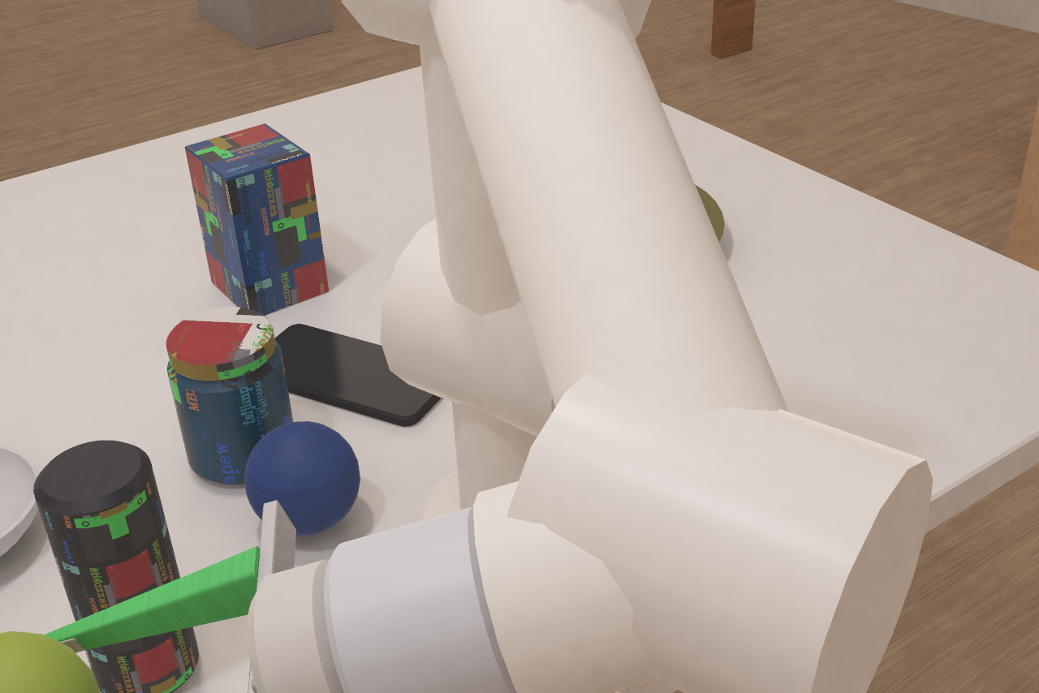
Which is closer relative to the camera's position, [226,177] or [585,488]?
[585,488]

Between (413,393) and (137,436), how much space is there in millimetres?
184

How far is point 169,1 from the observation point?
423.2cm

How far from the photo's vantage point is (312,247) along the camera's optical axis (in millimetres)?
930

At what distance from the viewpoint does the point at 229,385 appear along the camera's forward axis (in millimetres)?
720

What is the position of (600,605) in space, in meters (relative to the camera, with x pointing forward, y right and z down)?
(0.356, 0.024, 0.076)

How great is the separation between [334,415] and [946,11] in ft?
11.688

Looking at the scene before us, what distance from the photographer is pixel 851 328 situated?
2.921ft

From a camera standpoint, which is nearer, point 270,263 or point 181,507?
point 181,507

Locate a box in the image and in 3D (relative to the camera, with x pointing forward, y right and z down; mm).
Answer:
(259, 218), at (891, -190, -93)

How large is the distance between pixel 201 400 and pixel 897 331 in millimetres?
491

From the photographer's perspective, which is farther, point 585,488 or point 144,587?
point 144,587

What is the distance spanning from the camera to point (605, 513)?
358 millimetres

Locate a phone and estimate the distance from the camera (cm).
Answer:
(349,376), 84.6 cm

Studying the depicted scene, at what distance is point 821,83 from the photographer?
3408 mm

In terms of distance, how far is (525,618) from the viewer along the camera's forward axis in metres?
0.359

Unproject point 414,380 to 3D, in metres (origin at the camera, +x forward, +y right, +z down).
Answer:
(0.612, -0.053, 0.017)

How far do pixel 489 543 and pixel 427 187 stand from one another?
0.770m

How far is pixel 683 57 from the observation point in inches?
142.40
